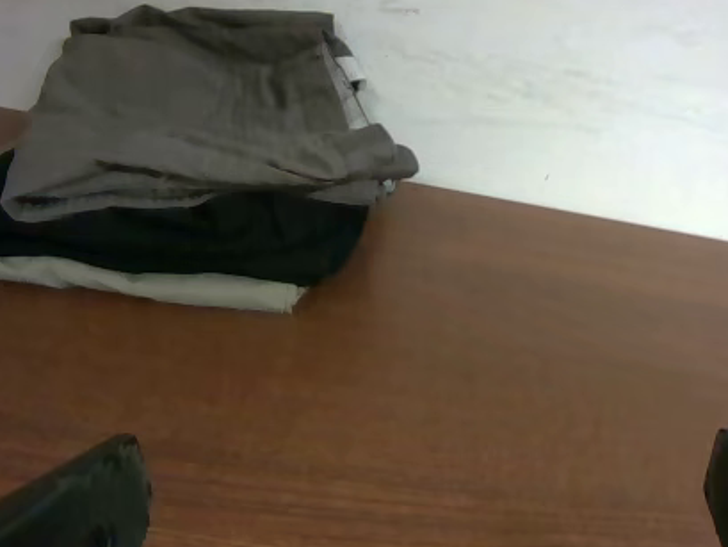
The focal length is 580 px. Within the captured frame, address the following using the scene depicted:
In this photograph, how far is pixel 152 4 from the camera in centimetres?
56.3

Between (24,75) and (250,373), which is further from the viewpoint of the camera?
(24,75)

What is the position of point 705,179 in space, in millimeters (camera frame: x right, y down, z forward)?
(368, -101, 579)

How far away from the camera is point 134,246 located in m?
0.377

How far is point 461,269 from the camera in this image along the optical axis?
0.483m

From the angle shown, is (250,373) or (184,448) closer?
(184,448)

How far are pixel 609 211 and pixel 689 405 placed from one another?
0.953ft

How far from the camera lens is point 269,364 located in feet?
1.181

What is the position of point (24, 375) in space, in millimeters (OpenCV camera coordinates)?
(-179, 54, 330)

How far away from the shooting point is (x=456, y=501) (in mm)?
291

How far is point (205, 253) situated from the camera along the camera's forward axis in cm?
38.4

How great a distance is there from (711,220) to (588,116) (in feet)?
0.625

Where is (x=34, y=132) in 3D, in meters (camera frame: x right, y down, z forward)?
(-0.220, -0.095, 0.413)

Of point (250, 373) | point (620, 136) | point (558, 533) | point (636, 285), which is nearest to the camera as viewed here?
point (558, 533)

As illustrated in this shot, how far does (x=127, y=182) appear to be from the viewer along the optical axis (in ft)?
1.167

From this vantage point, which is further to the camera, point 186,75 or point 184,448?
point 186,75

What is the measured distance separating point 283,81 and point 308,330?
0.267 m

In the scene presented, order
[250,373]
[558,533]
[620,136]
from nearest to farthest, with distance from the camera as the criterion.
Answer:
1. [558,533]
2. [250,373]
3. [620,136]

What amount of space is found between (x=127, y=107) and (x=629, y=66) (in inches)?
17.95

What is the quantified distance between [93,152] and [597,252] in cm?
43.0

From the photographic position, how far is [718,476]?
0.087 m

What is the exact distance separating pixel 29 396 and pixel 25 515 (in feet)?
0.919

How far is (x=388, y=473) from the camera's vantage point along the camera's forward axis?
0.302 m
